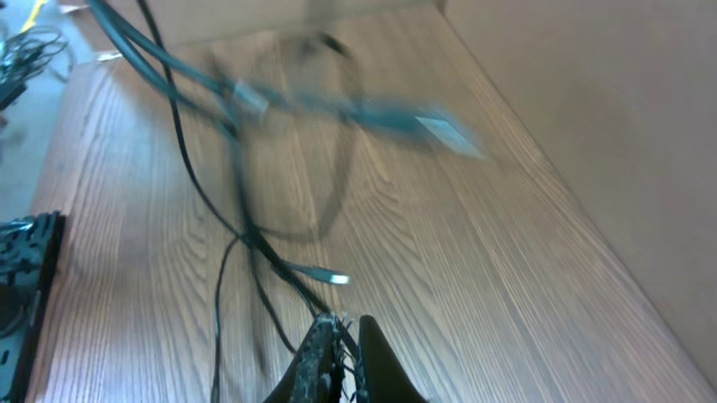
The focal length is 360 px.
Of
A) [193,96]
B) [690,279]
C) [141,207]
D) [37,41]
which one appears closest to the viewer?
[690,279]

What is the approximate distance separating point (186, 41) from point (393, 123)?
510mm

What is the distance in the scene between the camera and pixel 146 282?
1.578 feet

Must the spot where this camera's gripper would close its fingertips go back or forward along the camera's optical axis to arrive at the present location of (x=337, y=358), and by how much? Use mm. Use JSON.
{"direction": "back", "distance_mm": 24}

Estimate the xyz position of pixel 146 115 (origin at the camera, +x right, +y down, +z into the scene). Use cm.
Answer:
(-38.4, -15.4, 66.2)

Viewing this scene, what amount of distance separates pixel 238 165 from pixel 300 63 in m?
0.278

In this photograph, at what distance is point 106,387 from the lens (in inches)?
16.19

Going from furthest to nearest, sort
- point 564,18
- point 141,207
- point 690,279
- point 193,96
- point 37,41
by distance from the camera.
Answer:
1. point 37,41
2. point 193,96
3. point 141,207
4. point 564,18
5. point 690,279

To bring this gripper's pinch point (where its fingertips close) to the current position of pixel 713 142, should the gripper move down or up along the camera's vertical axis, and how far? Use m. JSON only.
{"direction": "up", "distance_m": 0.090}

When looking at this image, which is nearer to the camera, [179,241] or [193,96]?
[179,241]

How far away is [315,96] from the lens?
679 mm

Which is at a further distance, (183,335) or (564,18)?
(564,18)

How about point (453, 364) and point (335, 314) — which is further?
point (335, 314)

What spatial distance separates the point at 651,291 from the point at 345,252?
38.6 cm

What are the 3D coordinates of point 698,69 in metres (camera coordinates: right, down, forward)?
(0.331, -0.125, 0.348)

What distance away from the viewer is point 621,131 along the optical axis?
44.3cm

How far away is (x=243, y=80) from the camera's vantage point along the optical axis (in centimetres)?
71.3

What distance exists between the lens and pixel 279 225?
525 millimetres

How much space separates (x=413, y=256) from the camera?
1.614 ft

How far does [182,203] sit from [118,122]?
9.59 inches

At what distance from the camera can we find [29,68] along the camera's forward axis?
83.14 inches

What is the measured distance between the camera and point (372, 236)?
51.1 centimetres

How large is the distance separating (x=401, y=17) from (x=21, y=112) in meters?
2.163

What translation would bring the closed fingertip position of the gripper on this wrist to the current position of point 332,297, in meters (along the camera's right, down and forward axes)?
(-0.029, 0.090, 0.368)

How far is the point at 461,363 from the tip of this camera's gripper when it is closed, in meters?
0.377

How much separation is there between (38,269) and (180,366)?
23.4cm

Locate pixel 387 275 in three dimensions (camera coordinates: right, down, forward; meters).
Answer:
(0.042, 0.100, 0.478)
